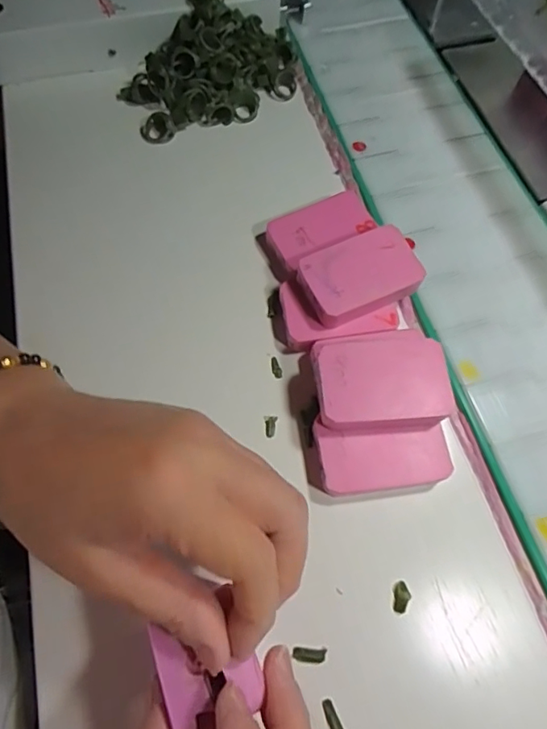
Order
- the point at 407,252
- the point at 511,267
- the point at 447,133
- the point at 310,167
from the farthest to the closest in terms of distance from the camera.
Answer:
the point at 310,167
the point at 447,133
the point at 511,267
the point at 407,252

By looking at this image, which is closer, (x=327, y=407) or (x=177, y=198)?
(x=327, y=407)

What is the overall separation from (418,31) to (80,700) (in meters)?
0.55

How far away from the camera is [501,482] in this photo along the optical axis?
29.4 centimetres

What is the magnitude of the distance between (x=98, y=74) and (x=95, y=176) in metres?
0.13

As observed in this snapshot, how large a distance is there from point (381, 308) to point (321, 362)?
0.06 metres

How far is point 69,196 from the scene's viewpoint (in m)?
0.55

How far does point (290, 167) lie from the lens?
0.54 meters

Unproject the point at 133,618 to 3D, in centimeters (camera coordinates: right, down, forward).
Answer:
(-7.3, 12.8, 26.1)

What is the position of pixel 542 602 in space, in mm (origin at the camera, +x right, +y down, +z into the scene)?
(140, 122, 277)

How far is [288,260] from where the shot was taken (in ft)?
1.06

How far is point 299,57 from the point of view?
1.318ft

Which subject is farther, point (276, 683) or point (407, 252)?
point (407, 252)

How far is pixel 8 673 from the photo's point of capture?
0.27 metres

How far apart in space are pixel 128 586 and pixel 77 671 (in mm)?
113

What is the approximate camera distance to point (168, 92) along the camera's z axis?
366 millimetres

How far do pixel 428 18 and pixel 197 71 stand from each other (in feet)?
0.74

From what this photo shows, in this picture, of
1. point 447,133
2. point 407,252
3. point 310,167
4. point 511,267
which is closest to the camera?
point 407,252

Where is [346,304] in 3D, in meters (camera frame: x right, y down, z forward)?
(0.043, -0.037, 0.290)

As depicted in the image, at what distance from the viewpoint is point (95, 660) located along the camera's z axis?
0.26m

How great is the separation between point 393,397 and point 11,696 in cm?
25.8

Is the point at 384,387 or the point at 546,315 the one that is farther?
the point at 546,315

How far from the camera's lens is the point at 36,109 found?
0.42 m
